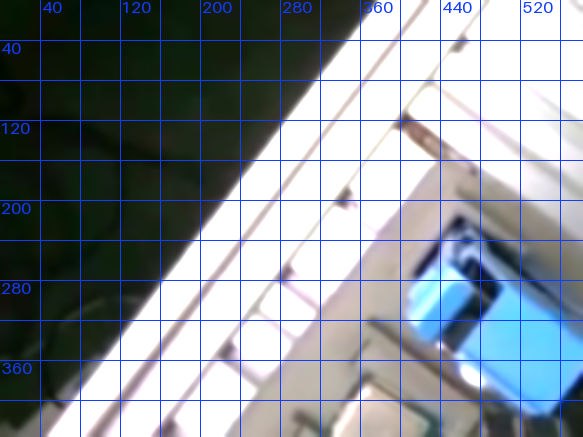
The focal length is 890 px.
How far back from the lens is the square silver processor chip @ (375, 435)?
~0.357 metres
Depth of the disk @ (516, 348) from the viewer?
~0.208 metres
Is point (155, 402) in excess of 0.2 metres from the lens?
Yes
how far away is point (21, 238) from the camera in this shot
~1.293 metres
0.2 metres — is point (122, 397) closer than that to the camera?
No
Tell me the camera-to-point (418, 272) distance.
~0.329 metres
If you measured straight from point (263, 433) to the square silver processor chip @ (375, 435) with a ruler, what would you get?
~0.047 metres
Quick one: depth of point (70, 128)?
~1.266 metres
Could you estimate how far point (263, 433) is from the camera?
~0.376 metres
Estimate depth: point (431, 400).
~0.356 metres
